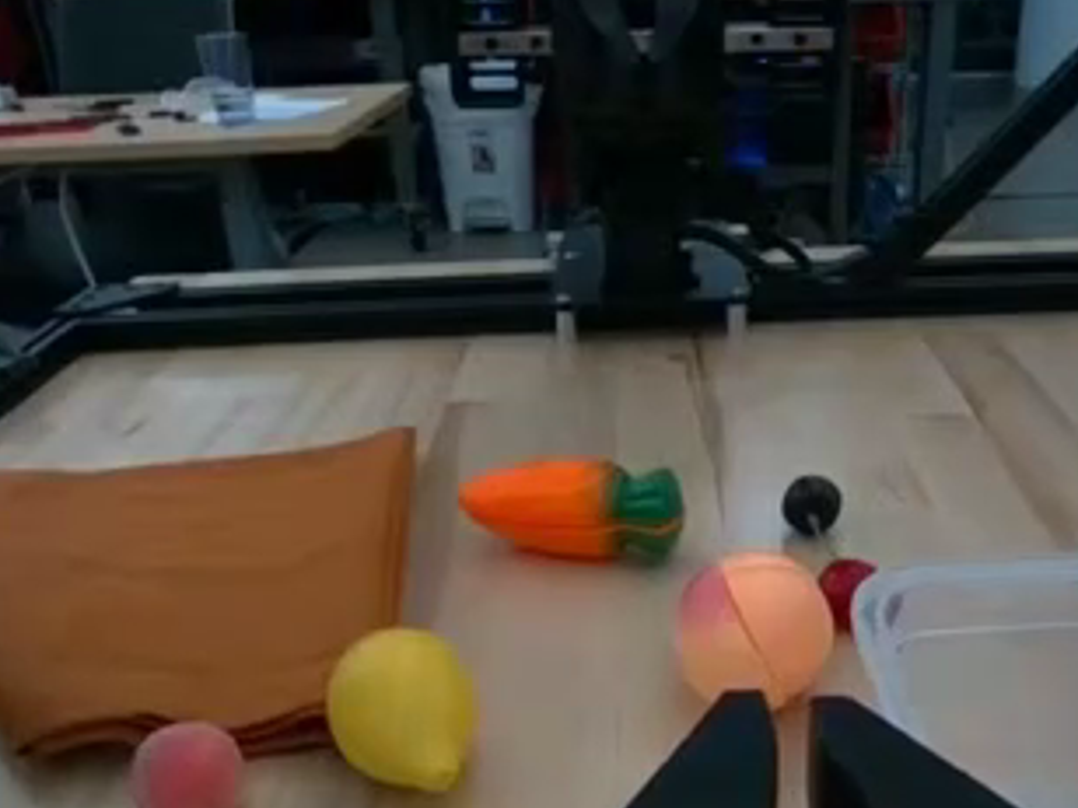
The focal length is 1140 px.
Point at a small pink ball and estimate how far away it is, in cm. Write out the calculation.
Position in the image: (187, 767)
Endpoints: (133, 794), (239, 759)
Size in the image = sqrt((239 - 133)^2 + (794 - 759)^2) = 112 px
True size: about 3.0 cm
Depth = focal length * true size / size in the image = 1140 * 3.0 / 112 = 30.5 cm
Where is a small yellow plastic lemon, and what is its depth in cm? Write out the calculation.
Position in the image: (397, 694)
Endpoints: (386, 783), (416, 632)
Size in the image = sqrt((416 - 386)^2 + (783 - 632)^2) = 154 px
True size: about 4.5 cm
Depth = focal length * true size / size in the image = 1140 * 4.5 / 154 = 33.3 cm
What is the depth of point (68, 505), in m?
0.50
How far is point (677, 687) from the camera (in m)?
0.38
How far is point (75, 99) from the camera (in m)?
2.59
